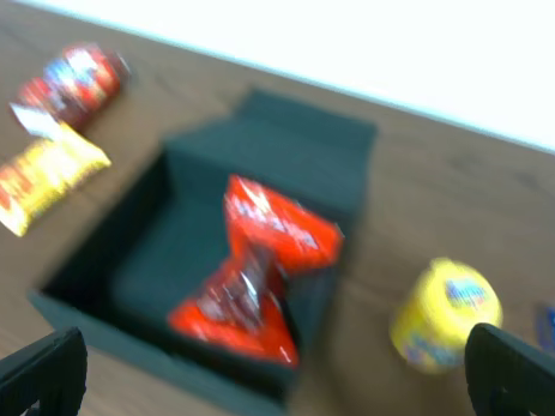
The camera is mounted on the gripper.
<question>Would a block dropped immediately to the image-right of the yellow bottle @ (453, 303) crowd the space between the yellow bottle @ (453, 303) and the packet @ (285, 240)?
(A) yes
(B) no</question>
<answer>(B)</answer>
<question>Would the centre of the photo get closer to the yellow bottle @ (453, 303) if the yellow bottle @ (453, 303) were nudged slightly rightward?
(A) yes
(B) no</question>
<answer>(B)</answer>
